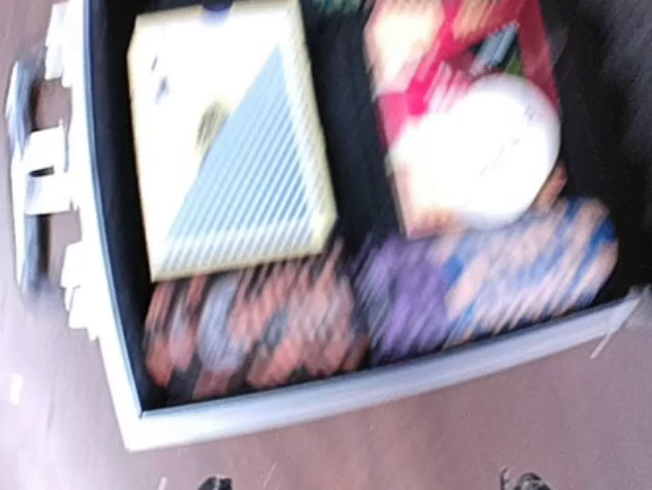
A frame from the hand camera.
The spot at [419, 152] lies at roughly 8.0 in from the camera.
Between the spot at [73, 163] and the spot at [349, 457], the one that comes first in depth is the spot at [73, 163].
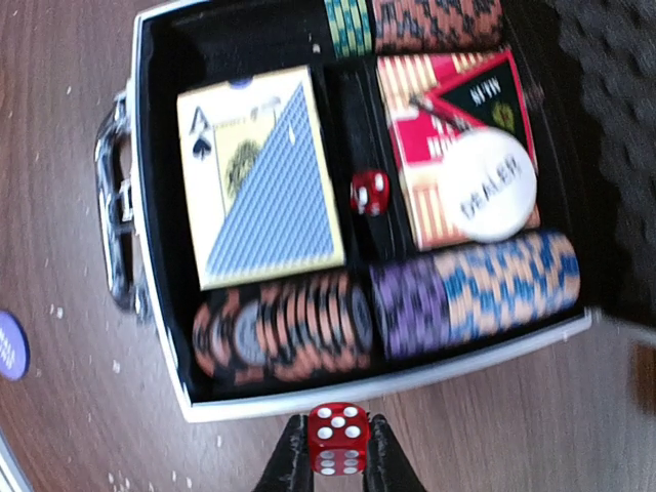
The spot at [396, 33] lies at roughly 5.6 in from the camera.
Between the spot at [338, 408] and the spot at [422, 95], the one that comes first in depth is the spot at [338, 408].
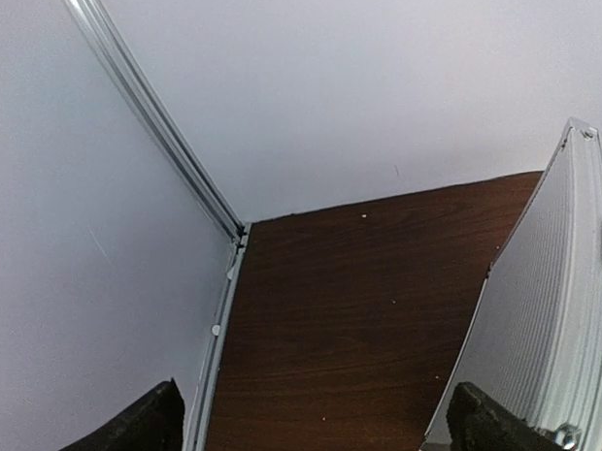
The spot at [322, 206] lies at roughly 21.9 in from the camera.
Between the spot at [346, 140] and the spot at [230, 209], the one that comes first in depth is the spot at [346, 140].
